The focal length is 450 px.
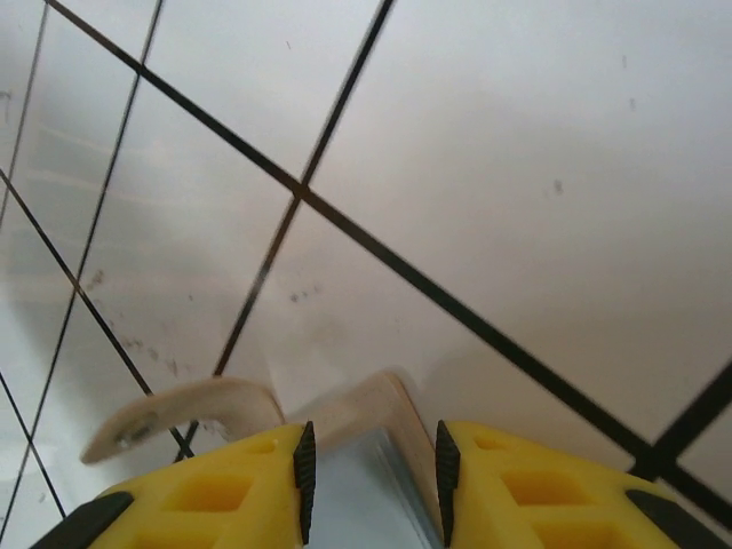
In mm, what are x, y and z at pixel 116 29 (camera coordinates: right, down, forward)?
(-102, -102, 182)

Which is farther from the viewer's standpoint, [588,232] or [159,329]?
[159,329]

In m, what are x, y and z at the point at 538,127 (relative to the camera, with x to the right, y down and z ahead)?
(0.034, -0.030, 0.088)

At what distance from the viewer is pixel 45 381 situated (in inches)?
8.90

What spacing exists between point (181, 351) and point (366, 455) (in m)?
0.082

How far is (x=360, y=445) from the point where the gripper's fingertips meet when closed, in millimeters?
21

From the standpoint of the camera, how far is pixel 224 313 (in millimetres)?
144

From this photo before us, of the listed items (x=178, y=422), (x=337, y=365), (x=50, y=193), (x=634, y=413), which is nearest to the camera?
(x=634, y=413)

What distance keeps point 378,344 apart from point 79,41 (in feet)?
0.660

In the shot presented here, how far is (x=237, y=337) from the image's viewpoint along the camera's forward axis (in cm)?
14.1

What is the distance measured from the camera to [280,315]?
130mm

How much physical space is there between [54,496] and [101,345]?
0.307 ft

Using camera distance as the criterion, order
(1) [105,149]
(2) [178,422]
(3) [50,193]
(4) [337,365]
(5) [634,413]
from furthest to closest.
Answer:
(3) [50,193]
(1) [105,149]
(2) [178,422]
(4) [337,365]
(5) [634,413]

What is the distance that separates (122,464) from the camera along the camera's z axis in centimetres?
18.2

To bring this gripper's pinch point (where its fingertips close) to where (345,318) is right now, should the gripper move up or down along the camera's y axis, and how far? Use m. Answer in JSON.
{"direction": "up", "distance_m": 0.024}

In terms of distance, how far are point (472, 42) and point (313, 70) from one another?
0.045 m

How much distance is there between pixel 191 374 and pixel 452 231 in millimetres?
106

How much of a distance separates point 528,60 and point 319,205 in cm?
6.0

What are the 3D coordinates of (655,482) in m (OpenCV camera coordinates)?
(0.050, 0.035, 0.078)

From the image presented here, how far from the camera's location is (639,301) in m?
0.079

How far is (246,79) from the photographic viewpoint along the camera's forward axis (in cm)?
13.7

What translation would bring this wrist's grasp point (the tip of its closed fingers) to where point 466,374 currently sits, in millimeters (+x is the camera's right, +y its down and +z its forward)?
(20, -14, 4)

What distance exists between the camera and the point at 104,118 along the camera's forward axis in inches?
7.41

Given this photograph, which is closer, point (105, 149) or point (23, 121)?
point (105, 149)

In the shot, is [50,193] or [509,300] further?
[50,193]

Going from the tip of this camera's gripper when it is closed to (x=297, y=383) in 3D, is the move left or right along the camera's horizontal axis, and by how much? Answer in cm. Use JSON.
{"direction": "left", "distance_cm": 2.1}

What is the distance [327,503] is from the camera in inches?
4.62
